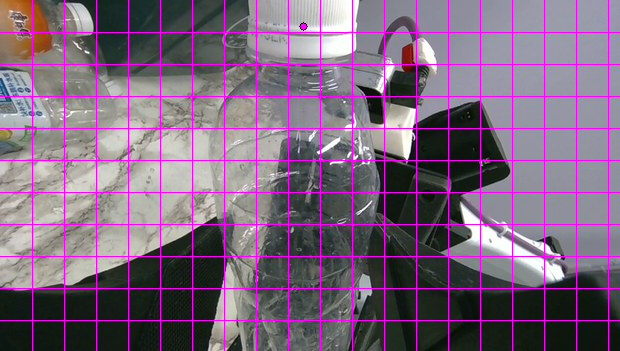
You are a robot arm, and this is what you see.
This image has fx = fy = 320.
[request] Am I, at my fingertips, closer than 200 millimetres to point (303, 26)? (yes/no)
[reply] Yes
